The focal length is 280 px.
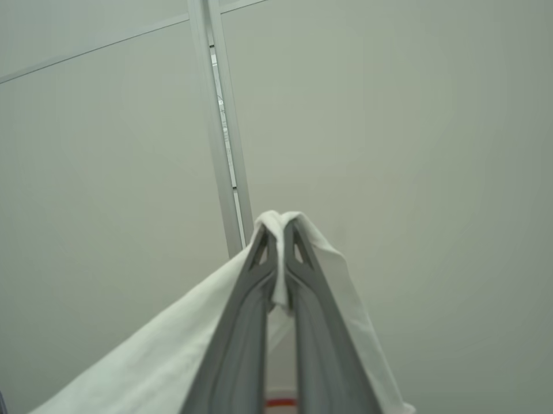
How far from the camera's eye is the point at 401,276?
26.55 inches

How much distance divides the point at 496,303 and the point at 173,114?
0.884m

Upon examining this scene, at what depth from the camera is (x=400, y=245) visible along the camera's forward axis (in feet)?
2.196

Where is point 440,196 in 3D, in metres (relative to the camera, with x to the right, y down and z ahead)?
(0.370, -0.023, 0.641)

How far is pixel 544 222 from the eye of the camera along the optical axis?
605 millimetres

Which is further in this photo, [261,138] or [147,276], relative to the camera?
[147,276]

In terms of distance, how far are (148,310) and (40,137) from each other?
22.80 inches

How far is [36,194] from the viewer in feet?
2.612

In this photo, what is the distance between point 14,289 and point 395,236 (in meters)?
1.131

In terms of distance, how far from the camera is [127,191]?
29.61 inches

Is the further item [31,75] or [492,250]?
[31,75]

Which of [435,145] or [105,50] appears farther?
[105,50]

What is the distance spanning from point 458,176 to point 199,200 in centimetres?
61.2

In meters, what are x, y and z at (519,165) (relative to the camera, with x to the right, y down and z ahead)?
(0.524, -0.089, 0.606)

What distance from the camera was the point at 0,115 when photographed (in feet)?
2.592

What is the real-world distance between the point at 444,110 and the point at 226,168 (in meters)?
0.515

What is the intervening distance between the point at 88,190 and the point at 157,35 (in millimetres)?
448

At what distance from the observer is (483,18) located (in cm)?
59.4

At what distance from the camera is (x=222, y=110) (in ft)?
2.319

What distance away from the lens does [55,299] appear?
0.832 metres

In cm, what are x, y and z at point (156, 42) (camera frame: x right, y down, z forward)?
(-30.0, -41.2, 69.6)
